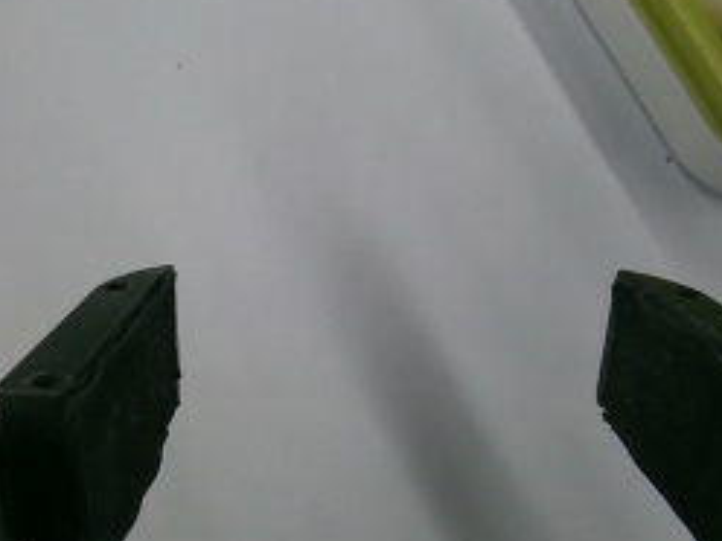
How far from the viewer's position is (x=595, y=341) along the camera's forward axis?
0.531 feet

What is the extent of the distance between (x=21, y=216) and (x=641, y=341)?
0.166 metres

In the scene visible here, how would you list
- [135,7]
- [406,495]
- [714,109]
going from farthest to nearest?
[135,7] > [406,495] > [714,109]

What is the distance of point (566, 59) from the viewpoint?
174 millimetres

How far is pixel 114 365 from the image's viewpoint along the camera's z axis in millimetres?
71

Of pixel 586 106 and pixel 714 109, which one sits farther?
pixel 586 106

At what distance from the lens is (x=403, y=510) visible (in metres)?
0.159

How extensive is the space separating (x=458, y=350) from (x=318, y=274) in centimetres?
4.1

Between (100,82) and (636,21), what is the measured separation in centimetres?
14.5

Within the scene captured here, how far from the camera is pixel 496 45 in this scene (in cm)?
17.6

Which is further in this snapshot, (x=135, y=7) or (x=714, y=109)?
(x=135, y=7)

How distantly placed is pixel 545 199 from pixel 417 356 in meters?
0.053

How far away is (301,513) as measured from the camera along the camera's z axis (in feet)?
0.526

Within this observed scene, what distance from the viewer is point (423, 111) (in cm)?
17.4

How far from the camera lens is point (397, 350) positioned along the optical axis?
6.49 inches

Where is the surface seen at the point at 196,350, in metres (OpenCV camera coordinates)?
(-0.044, 0.022, 0.169)

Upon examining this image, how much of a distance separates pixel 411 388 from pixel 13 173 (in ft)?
0.429

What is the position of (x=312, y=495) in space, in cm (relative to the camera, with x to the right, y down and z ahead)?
(-1.2, 5.7, 16.1)

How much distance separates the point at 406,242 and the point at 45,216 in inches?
4.08

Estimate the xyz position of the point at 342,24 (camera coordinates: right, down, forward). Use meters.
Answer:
(-0.006, -0.071, 0.180)

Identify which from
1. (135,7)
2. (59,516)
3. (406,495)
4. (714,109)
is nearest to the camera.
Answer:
(59,516)

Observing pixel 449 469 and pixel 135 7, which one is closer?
pixel 449 469

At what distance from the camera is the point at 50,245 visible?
176 mm
